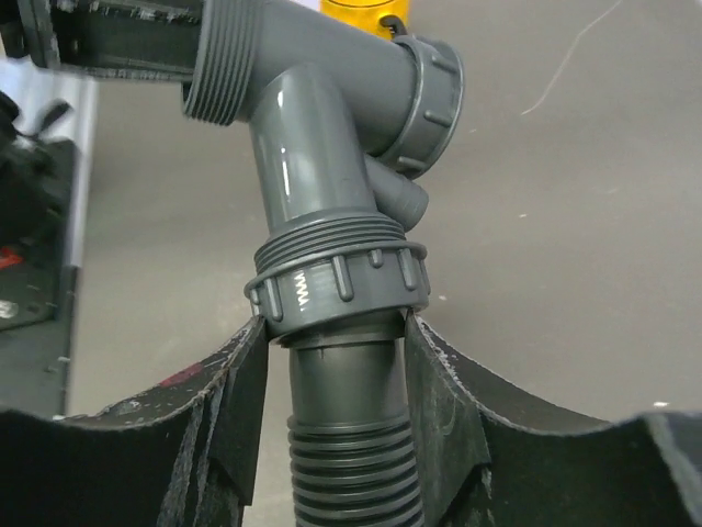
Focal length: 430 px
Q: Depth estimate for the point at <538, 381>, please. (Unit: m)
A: 0.297m
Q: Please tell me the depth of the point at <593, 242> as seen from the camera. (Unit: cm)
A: 34.8cm
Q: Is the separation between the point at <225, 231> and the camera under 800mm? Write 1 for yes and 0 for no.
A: 1
